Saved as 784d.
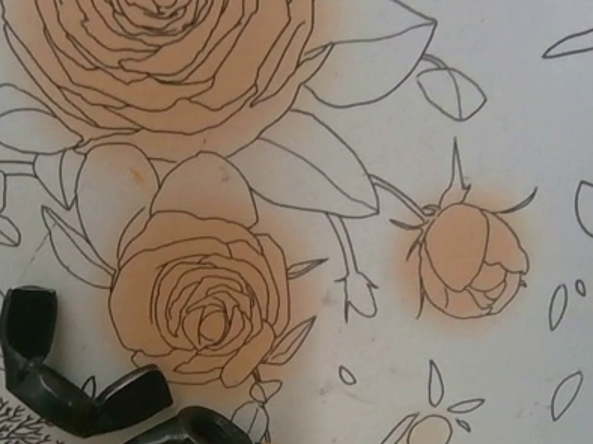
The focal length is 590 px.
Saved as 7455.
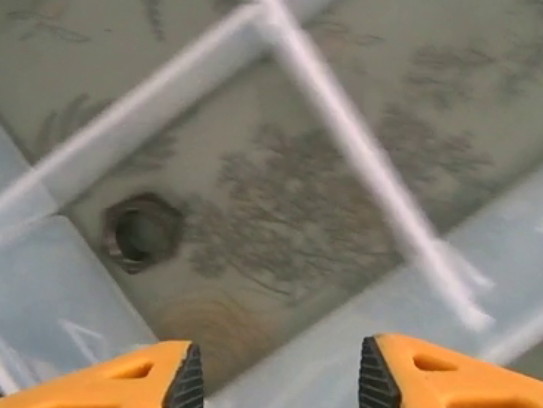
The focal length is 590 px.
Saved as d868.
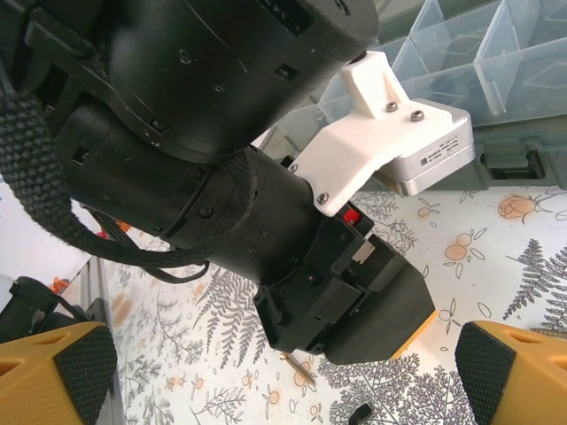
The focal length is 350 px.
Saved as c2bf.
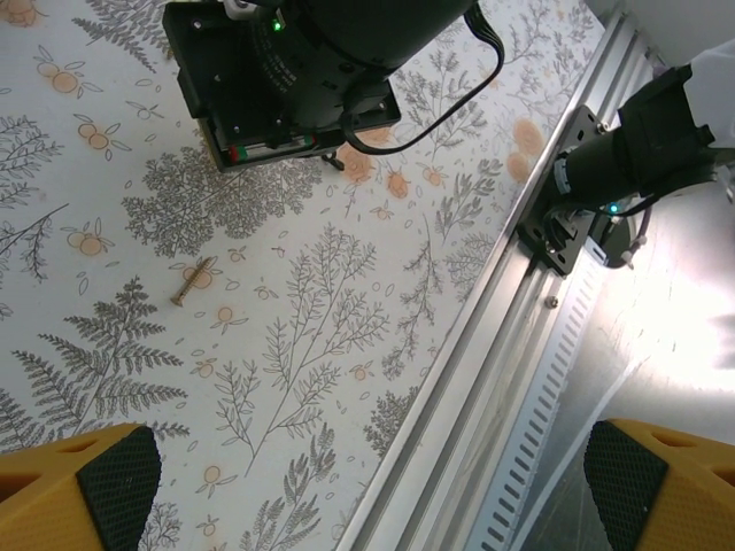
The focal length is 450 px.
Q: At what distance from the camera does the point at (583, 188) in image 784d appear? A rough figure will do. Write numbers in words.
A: Nine centimetres
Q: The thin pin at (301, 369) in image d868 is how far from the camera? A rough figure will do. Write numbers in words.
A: Twenty-four centimetres
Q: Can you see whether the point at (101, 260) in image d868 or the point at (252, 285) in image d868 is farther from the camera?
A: The point at (101, 260) in image d868
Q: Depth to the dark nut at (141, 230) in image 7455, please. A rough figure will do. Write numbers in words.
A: Fifteen centimetres
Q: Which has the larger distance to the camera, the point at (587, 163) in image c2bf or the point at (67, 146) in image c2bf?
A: The point at (587, 163) in image c2bf
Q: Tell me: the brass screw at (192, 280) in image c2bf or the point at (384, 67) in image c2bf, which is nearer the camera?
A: The point at (384, 67) in image c2bf
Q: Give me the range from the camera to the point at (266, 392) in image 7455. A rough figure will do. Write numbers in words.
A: Fifteen centimetres
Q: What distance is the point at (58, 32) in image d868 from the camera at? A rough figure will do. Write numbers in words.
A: Nine centimetres
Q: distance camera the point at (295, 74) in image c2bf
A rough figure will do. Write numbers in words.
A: Seventeen centimetres
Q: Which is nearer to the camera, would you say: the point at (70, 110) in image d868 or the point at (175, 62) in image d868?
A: The point at (175, 62) in image d868
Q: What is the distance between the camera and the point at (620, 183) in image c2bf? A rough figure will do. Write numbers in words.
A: Thirty-nine centimetres
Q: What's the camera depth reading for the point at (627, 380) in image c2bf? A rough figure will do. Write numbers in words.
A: Forty-four centimetres
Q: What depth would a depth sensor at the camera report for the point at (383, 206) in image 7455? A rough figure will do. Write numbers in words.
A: Fifteen centimetres
